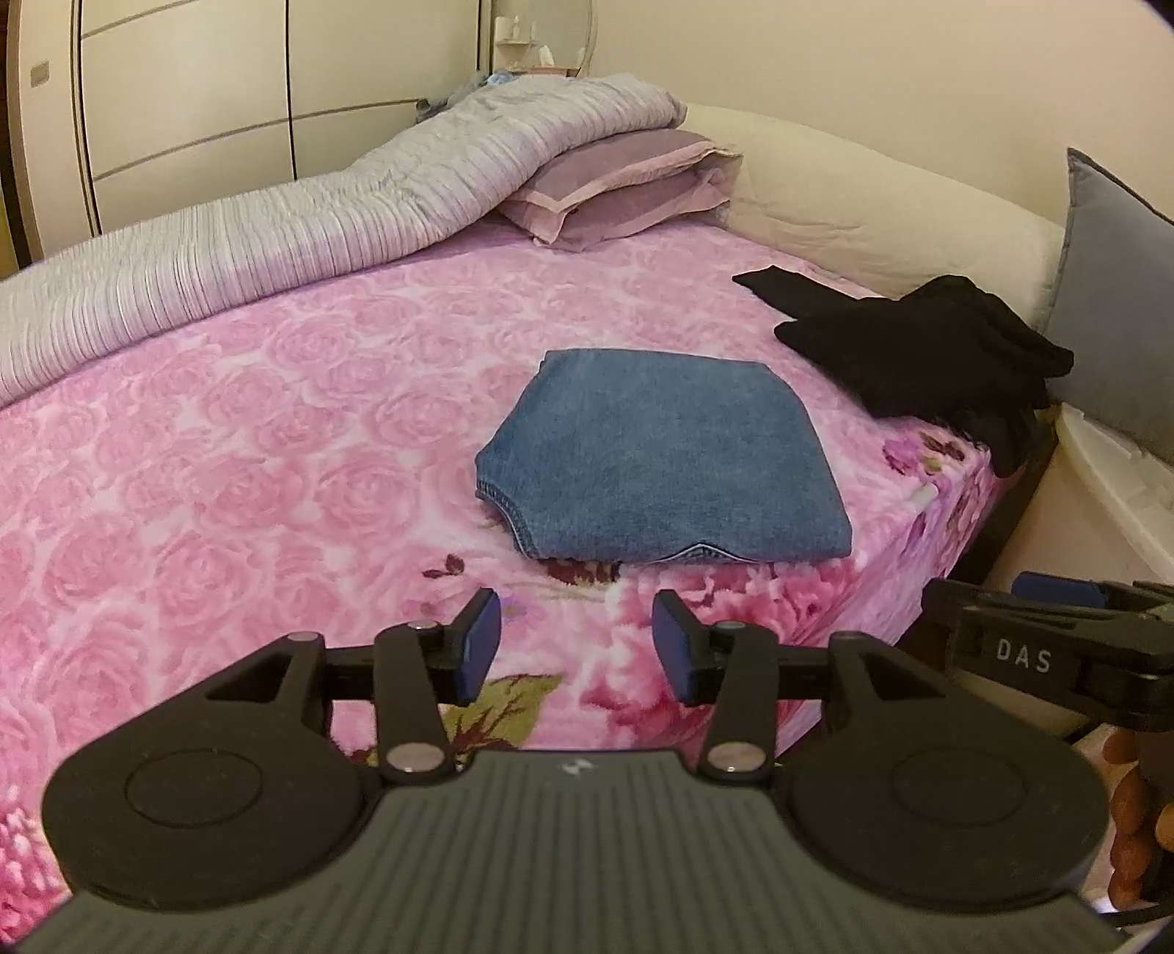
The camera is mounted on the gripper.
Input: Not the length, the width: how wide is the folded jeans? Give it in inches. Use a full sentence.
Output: From the image, the width of the folded jeans is estimated at 11.2 in.
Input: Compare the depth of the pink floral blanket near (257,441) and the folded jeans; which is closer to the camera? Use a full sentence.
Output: In the depth comparison of the pink floral blanket and the folded jeans, the closer one is the folded jeans.
